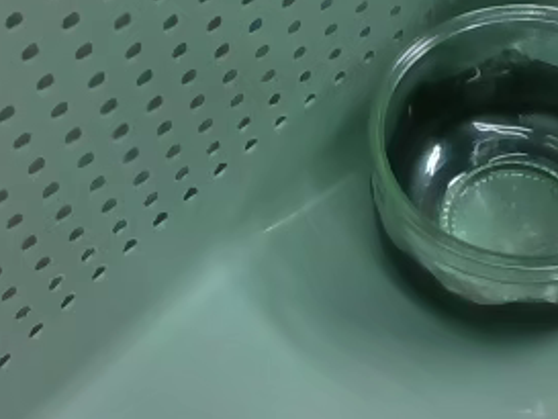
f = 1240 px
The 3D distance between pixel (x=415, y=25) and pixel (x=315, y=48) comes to 4 centimeters.
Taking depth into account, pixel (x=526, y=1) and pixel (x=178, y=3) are 14 centimeters apart.
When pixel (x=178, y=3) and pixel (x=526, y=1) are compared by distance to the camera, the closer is pixel (x=178, y=3).
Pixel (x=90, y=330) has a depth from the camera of 32 centimeters.
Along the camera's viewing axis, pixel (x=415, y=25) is 33 centimeters out.
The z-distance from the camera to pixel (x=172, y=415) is 32 centimeters.
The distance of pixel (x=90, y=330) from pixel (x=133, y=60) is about 9 centimeters.
